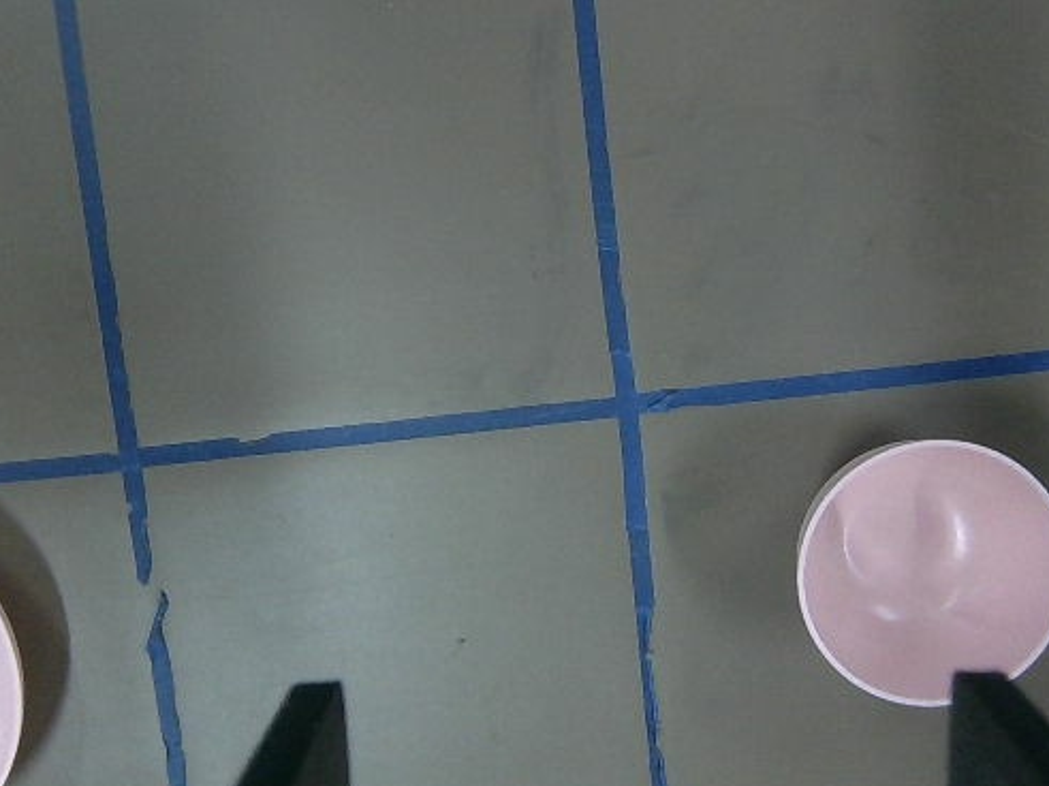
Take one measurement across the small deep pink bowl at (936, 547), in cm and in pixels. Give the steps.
True span ≈ 11.8 cm
Opposite edges: (934, 441), (934, 705)
Span in the image = 705 - 441 = 264 px
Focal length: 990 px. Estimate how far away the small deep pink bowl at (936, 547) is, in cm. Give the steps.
Distance = focal length * true span / span in the image = 990 * 11.8 / 264 = 44.2 cm
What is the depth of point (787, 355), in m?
0.475
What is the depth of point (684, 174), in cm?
46.5
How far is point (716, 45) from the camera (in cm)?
45.8
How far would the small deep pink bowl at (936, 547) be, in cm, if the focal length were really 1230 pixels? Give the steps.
Distance = focal length * true span / span in the image = 1230 * 11.8 / 264 = 55.0 cm
